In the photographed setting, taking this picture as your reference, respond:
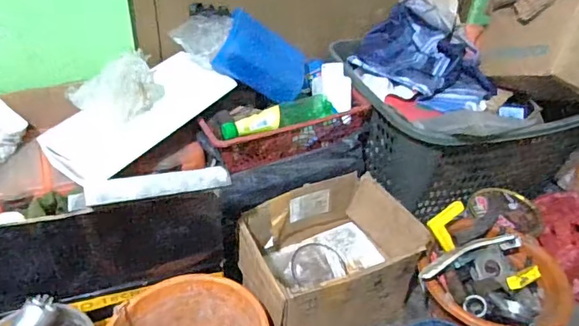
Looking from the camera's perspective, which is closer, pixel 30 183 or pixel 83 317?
pixel 83 317

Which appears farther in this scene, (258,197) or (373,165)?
(373,165)

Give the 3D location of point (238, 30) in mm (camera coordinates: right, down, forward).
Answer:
(-95, -247, 909)

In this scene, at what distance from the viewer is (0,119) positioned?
86.7 cm

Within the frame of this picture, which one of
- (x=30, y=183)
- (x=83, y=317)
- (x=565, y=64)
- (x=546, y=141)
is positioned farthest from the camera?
(x=546, y=141)

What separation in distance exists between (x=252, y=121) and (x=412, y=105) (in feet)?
1.141

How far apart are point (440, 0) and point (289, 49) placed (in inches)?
15.79

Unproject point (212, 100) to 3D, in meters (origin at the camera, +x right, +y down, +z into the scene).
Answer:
(-0.147, -0.120, 0.931)

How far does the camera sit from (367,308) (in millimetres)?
905

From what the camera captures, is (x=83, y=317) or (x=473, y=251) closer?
(x=83, y=317)

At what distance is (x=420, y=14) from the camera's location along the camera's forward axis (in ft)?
3.729

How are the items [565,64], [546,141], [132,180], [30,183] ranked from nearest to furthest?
1. [132,180]
2. [30,183]
3. [565,64]
4. [546,141]

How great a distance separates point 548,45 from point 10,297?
1026 millimetres

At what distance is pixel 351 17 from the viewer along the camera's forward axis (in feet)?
3.795

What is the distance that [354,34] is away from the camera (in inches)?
46.54

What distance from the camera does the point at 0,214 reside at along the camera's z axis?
77.8cm

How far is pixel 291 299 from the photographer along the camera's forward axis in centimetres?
74.5

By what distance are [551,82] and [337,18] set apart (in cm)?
48.3

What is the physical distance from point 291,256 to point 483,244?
1.172 ft

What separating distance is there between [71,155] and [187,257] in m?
0.265

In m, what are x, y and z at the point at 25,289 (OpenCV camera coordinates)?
(-0.396, 0.189, 0.723)

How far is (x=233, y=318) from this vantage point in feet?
2.743

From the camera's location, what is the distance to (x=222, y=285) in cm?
81.8
